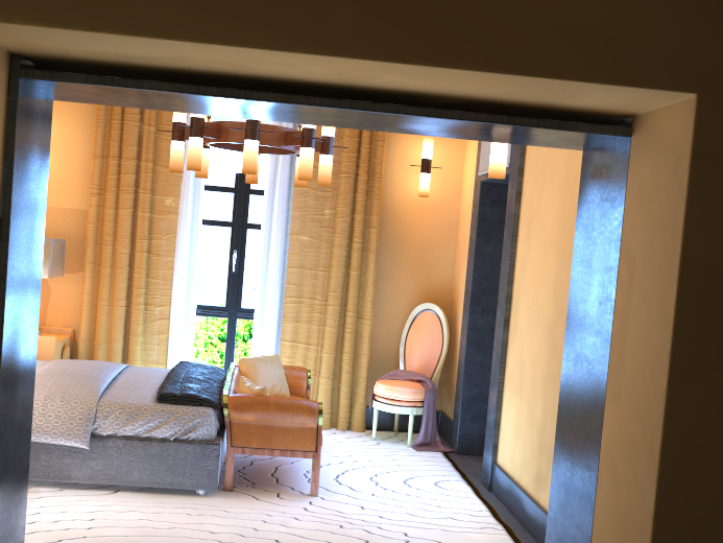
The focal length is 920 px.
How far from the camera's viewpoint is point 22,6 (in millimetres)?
3017

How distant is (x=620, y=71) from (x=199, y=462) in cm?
342

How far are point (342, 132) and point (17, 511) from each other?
4.59 metres

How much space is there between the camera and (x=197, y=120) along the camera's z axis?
18.3 ft

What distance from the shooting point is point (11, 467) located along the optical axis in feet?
12.7

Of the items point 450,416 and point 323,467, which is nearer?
point 323,467

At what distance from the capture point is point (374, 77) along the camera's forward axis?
3447mm

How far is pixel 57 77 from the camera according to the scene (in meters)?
3.57

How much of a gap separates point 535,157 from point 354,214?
7.21 feet

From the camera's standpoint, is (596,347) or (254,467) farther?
(254,467)

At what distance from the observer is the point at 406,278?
804cm

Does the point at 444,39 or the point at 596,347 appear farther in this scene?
the point at 596,347

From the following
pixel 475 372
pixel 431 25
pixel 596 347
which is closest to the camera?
pixel 431 25

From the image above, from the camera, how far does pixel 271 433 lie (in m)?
5.66

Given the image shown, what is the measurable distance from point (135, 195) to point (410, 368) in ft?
8.89

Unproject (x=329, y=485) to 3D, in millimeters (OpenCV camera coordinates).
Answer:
(-211, 1393, 6001)

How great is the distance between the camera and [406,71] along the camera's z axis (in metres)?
3.28

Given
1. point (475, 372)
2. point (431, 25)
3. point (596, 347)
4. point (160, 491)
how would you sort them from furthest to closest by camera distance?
point (475, 372) → point (160, 491) → point (596, 347) → point (431, 25)

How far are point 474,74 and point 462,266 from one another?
15.2 feet

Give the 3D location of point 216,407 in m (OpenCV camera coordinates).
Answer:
(-0.88, 0.83, 5.59)

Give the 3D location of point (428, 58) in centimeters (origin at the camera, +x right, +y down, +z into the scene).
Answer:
(23, -72, 316)

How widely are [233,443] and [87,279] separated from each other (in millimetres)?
2614

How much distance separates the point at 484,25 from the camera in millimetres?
3178
